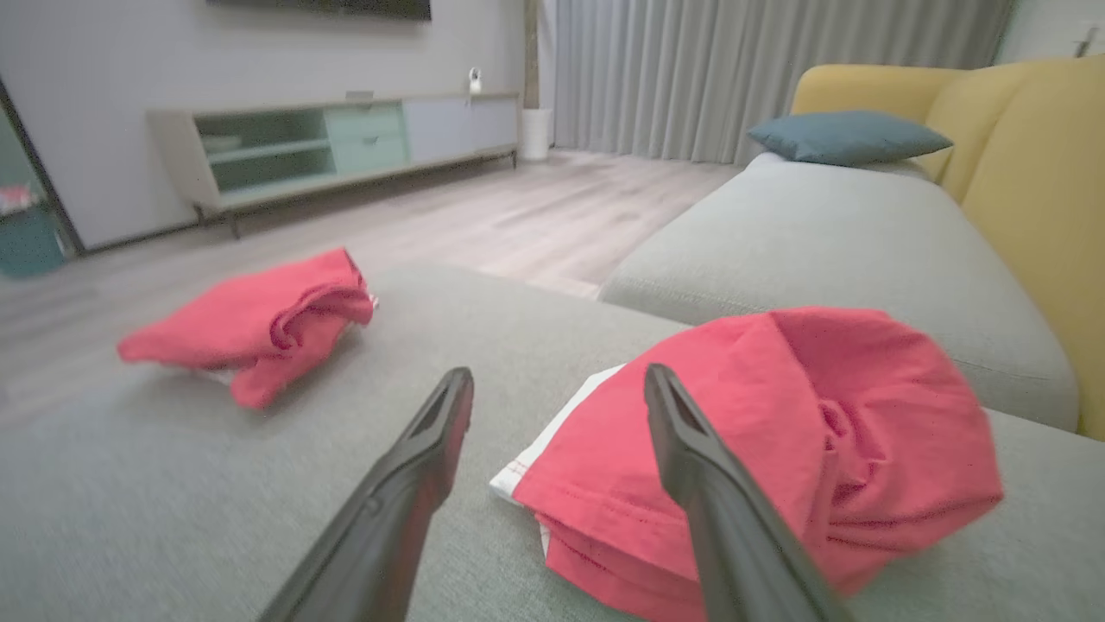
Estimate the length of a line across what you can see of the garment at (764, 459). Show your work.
Physical span: about 20.3 cm
Opposite edges: (521, 502), (987, 420)
Span in pixels = sqrt((987 - 521)^2 + (502 - 420)^2) = 473 px
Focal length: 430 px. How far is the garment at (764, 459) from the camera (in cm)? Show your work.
Depth = focal length * physical span / span in pixels = 430 * 20.3 / 473 = 18.5 cm
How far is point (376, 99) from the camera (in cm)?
208.8
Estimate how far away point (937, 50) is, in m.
2.457
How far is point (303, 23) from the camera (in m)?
2.034
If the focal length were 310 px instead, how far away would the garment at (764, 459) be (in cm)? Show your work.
Depth = focal length * physical span / span in pixels = 310 * 20.3 / 473 = 13.3 cm
